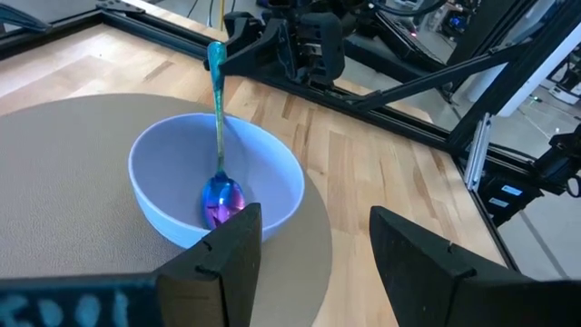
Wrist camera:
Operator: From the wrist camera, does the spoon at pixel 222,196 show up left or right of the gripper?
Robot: left
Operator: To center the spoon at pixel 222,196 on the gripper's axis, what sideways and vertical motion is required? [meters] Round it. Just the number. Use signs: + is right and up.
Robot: -0.08, -0.06
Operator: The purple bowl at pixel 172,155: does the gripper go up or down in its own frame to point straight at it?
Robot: down
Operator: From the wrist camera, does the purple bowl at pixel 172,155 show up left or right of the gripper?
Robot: left
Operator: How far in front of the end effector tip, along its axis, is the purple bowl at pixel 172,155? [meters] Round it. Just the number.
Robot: 0.18
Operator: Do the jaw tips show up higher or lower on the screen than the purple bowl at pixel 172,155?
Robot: lower
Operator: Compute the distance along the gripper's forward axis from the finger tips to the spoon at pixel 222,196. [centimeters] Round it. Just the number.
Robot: 15
